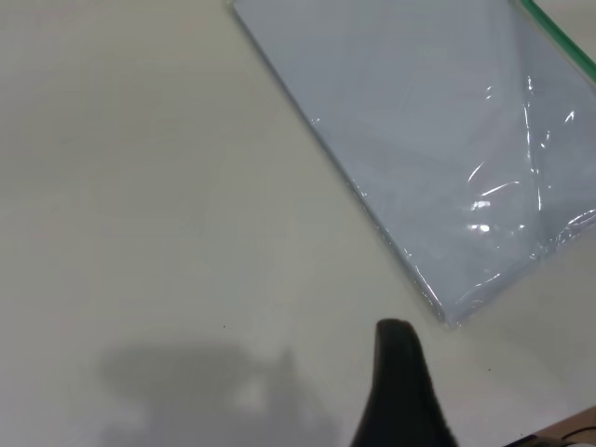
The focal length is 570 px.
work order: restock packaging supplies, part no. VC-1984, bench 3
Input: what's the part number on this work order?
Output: the part number is VC-1984.
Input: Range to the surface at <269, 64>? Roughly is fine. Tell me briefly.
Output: Looks like 474 mm.
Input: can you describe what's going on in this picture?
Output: a shiny plastic bag with a green strip along one edge lies on a pale, plain surface at the upper right. a blurry dark gripper finger pokes up from the bottom, and there's a soft shadow or reflection to its left. most of the surface is empty.
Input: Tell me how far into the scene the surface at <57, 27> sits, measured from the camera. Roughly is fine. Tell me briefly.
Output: Maybe 451 mm.
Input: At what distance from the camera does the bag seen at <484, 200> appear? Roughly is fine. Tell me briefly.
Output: 467 mm or so.
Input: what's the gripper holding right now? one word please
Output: nothing
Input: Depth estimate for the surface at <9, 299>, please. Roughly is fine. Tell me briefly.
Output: 404 mm from the camera.
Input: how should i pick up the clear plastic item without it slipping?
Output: pinch it gently by an edge, since the plastic looks smooth and shiny.
